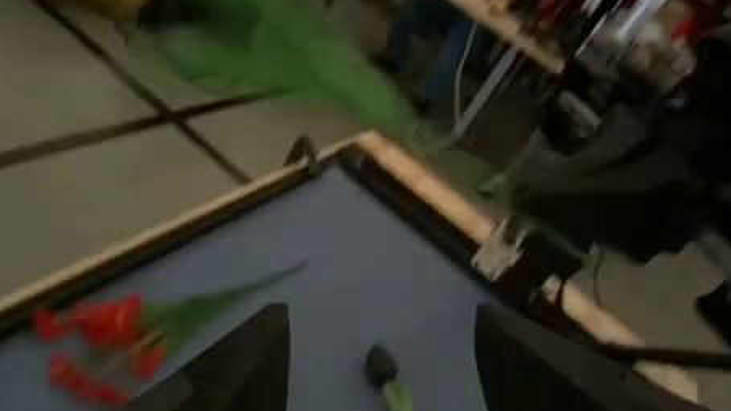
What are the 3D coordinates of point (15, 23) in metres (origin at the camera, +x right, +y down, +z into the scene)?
(-1.538, -0.799, 2.255)

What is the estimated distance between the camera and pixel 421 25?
3.49 m

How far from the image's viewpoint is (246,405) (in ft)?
0.24

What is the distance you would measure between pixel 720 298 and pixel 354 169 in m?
0.70

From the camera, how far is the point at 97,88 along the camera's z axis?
2.18 m

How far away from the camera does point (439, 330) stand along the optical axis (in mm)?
736

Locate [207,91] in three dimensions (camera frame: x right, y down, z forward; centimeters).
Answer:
(-76.8, -55.1, 254.1)

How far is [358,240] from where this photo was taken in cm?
80.3

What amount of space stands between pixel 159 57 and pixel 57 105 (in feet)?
2.30

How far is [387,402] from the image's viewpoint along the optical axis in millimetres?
602

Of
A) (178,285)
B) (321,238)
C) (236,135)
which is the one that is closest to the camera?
(178,285)

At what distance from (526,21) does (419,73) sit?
0.94 metres

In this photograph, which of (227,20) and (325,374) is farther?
(227,20)

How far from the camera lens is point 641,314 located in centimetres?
286.7

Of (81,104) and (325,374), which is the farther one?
(81,104)

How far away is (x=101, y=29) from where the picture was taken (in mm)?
2519

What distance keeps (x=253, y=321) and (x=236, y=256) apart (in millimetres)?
595

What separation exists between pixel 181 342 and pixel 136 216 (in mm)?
1371

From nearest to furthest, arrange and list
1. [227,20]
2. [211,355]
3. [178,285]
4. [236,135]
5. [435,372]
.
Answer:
[211,355]
[178,285]
[435,372]
[236,135]
[227,20]

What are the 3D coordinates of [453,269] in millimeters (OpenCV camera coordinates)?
(143, 105, 861)

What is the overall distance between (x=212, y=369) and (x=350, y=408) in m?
0.54

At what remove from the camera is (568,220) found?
0.893 ft

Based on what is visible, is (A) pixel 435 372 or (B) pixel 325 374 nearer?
(B) pixel 325 374
